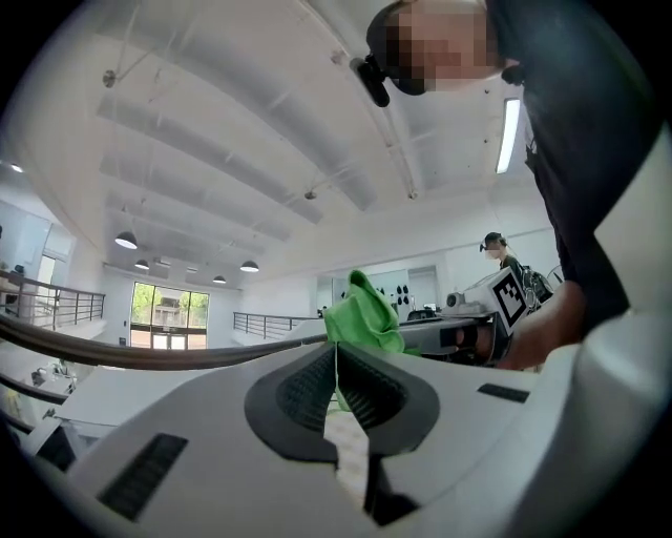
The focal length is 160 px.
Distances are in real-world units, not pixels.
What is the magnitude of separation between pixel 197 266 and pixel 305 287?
3875 millimetres

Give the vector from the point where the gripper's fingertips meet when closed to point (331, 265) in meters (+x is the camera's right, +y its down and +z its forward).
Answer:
(-0.100, -0.103, 3.768)

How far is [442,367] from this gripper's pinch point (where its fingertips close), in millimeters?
66

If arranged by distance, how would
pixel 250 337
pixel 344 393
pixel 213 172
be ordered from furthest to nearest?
pixel 250 337
pixel 213 172
pixel 344 393

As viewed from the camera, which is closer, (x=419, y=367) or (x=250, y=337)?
(x=419, y=367)

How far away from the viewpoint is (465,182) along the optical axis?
2.610m

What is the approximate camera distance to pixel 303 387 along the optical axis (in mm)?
70

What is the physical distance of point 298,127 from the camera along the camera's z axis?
183.1 centimetres

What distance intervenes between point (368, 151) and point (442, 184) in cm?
180.6

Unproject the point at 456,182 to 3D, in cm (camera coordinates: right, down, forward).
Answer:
(258.6, -181.9, 267.4)

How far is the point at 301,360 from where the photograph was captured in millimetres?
80

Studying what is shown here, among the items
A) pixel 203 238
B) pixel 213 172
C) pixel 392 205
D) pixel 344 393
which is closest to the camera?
pixel 344 393

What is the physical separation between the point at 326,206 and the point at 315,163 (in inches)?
55.88

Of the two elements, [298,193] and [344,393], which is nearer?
[344,393]

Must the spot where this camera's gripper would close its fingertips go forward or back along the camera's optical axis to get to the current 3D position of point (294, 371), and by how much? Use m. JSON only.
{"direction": "back", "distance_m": 0.042}

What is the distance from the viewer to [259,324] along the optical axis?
482.6cm

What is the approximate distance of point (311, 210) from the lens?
387.6 cm

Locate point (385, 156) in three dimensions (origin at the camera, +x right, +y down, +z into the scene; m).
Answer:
(0.861, -1.890, 2.310)

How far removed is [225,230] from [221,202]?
1.042 m

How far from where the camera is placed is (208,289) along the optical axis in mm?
4738

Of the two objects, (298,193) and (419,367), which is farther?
(298,193)

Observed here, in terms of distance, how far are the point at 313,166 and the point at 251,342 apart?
18.166 ft

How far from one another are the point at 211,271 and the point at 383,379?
254.21 inches

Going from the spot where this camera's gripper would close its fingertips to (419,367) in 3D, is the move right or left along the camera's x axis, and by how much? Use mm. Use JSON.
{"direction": "right", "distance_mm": 35}

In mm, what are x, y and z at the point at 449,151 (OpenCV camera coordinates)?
(1996, -2011, 2041)

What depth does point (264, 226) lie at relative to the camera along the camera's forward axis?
4.086 m

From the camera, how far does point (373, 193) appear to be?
3.226 meters
